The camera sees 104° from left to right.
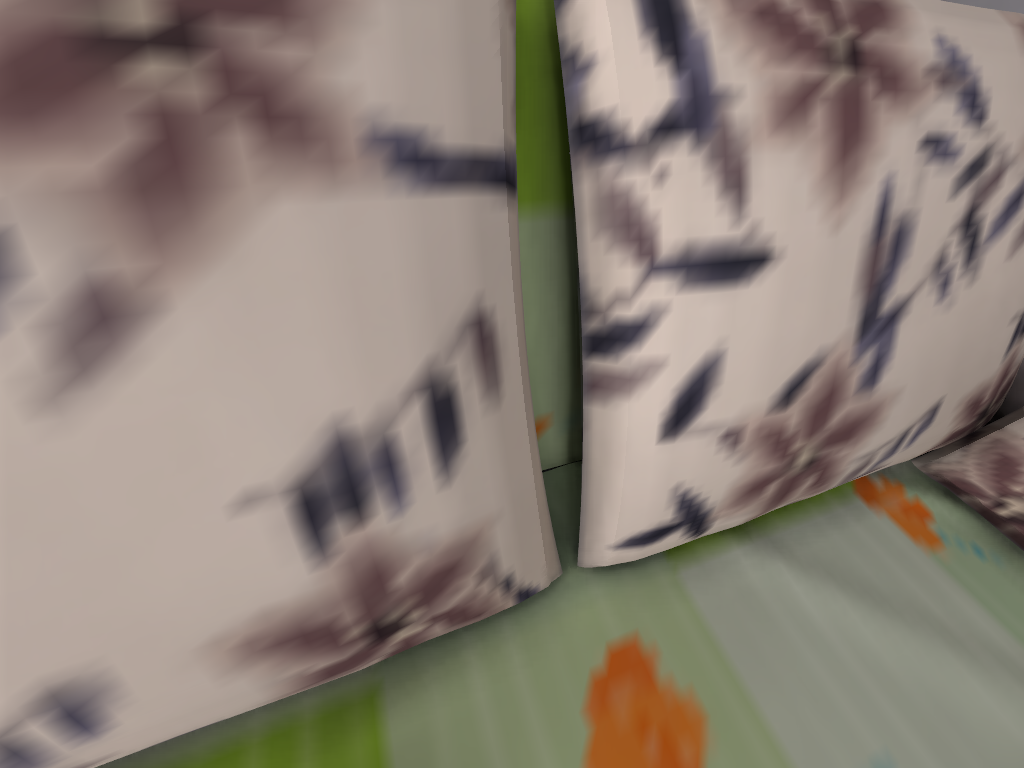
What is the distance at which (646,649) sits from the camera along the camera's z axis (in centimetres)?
32.3

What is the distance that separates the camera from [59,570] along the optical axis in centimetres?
16.9

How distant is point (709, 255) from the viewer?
0.254 m

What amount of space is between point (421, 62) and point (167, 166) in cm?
11.5

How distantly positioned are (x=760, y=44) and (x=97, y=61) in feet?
1.038

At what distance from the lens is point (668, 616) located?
13.43 inches

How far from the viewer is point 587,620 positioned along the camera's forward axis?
333 mm

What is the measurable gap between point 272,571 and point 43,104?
203 mm

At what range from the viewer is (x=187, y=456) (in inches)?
6.85

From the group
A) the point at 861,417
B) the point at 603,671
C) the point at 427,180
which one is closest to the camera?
the point at 427,180

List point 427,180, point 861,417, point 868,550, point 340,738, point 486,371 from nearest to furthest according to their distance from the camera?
point 427,180, point 486,371, point 340,738, point 861,417, point 868,550

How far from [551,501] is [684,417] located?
172mm

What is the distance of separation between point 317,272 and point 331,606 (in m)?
0.179

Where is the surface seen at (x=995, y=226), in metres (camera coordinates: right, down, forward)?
(0.395, -0.129, 0.327)

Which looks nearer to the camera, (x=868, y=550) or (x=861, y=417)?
(x=861, y=417)

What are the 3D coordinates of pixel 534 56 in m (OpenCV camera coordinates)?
(0.016, -0.232, 0.284)

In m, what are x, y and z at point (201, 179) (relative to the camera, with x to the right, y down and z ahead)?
(-0.118, -0.078, 0.152)

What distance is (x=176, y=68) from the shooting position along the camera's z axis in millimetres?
145

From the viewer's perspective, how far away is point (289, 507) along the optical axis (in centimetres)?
19.6

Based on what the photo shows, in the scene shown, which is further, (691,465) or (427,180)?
(691,465)

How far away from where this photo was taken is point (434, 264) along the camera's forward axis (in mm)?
201

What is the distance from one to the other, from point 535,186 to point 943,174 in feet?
0.977

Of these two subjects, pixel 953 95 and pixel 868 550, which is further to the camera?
pixel 868 550
